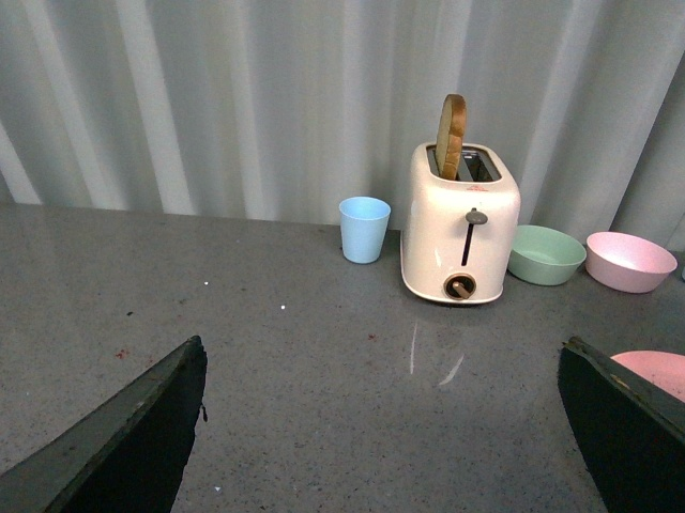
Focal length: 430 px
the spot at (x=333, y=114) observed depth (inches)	26.4
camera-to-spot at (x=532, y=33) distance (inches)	23.7
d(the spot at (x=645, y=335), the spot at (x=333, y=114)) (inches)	21.0
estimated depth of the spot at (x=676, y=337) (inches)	21.3
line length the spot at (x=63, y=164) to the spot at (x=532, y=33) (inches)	32.2
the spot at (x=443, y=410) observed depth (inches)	16.9
